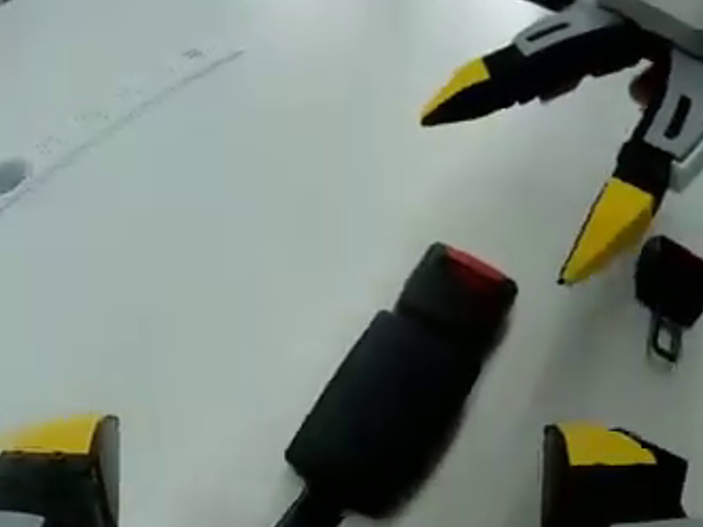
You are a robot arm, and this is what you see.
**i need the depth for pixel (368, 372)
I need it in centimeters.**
17.3 cm.

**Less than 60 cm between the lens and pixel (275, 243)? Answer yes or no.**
Yes.

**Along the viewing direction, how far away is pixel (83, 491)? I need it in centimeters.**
7.0 cm.

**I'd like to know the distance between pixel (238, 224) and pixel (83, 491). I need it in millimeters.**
199 mm.

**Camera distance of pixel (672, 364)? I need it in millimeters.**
215 mm.

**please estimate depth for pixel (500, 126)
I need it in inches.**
13.8 in.

